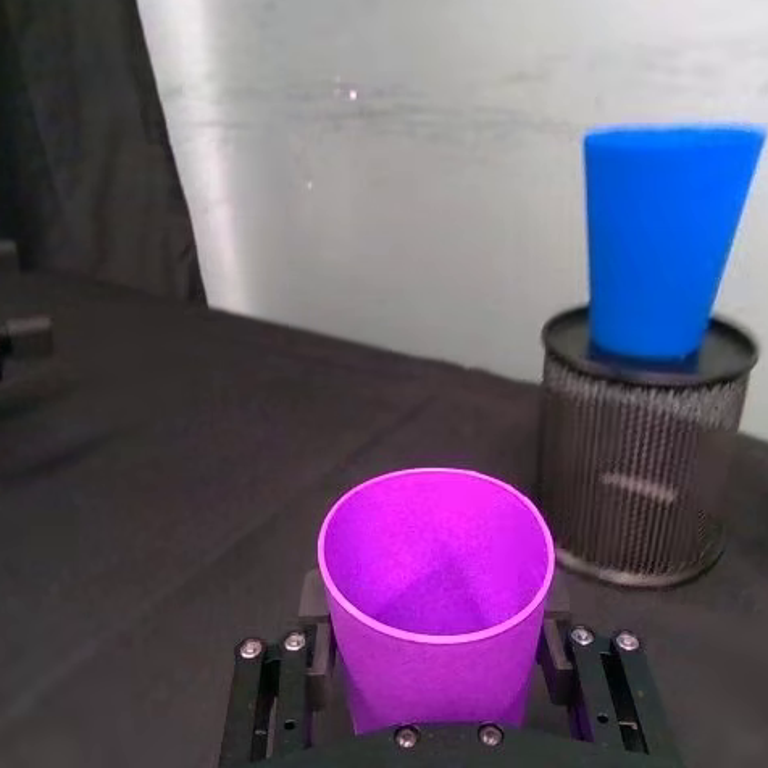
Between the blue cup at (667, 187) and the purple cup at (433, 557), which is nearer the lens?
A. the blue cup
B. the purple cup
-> B. the purple cup
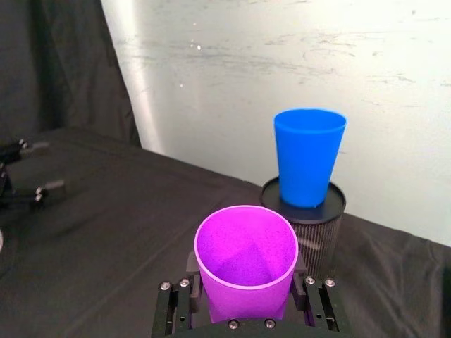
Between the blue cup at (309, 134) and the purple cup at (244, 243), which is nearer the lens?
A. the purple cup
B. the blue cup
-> A. the purple cup
